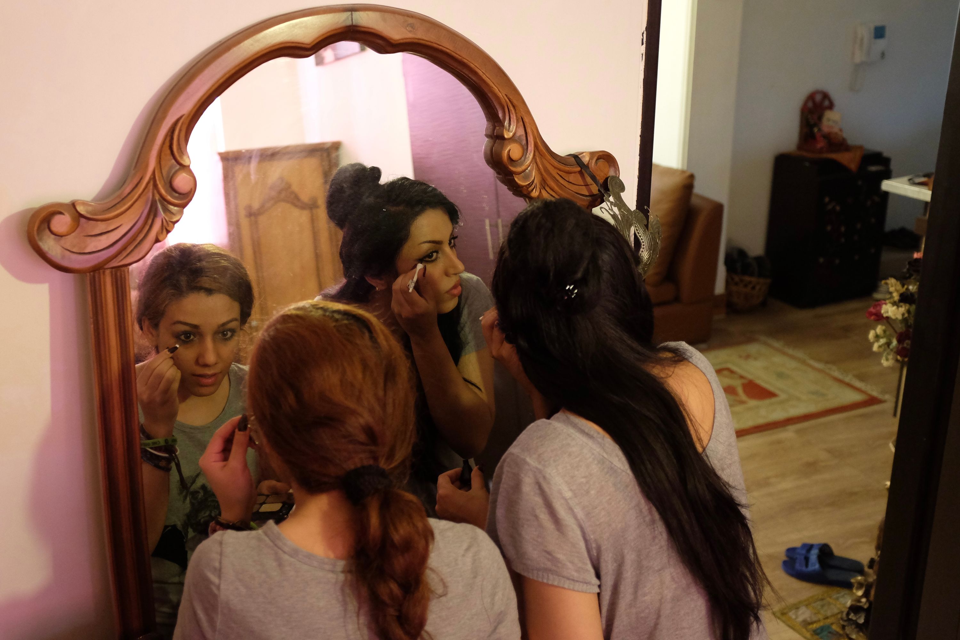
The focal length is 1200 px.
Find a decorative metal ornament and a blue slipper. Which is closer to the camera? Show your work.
Decorative metal ornament: pixel (629, 219), depth ~ 204.0 cm
Blue slipper: pixel (826, 556), depth ~ 334.8 cm
Depths: 204.0 < 334.8
Closer to the camera: decorative metal ornament
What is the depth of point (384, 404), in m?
1.593
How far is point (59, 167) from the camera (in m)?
1.669
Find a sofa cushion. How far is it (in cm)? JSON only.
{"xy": [668, 213], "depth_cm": 493.9}
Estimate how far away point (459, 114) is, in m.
1.905
